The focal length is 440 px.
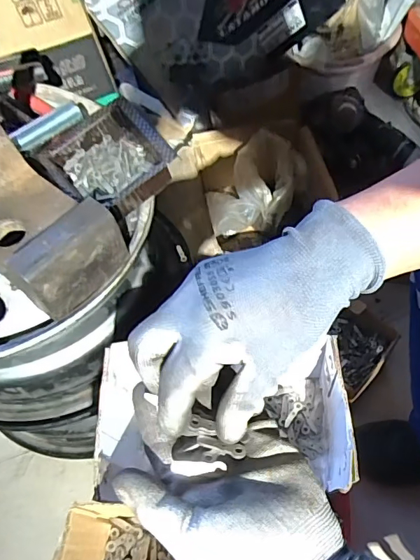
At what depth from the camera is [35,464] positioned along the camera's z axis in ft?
2.276

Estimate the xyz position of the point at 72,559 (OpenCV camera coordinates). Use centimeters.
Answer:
(-10.1, 20.8, 31.3)

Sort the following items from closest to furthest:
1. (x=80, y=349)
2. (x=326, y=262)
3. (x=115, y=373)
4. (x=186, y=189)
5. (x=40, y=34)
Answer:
(x=326, y=262)
(x=115, y=373)
(x=80, y=349)
(x=40, y=34)
(x=186, y=189)

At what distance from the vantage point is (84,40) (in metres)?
0.738

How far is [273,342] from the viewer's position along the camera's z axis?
24.0cm

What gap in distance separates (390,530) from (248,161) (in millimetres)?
677

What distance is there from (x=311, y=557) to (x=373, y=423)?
0.498m

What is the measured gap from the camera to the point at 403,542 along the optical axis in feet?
1.864

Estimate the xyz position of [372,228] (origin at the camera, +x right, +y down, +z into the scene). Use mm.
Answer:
(100, -29, 265)

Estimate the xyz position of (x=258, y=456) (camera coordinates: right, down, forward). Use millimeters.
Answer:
(30, 111, 258)

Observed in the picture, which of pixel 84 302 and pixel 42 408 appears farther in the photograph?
pixel 42 408

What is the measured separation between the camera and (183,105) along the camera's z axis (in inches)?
37.22

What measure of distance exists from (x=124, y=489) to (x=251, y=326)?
4.47 inches

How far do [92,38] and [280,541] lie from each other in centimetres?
72.2

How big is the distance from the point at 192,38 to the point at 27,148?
1.393 feet

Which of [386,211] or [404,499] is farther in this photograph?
[404,499]

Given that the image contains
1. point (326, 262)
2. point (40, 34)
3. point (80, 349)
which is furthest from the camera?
point (40, 34)

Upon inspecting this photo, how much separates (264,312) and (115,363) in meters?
0.209

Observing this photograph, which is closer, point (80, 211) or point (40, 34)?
point (80, 211)

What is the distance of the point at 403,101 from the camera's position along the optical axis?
1.118 meters

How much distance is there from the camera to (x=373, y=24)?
1.038 meters

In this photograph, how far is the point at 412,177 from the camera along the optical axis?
0.282 metres

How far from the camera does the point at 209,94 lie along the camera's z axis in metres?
0.936
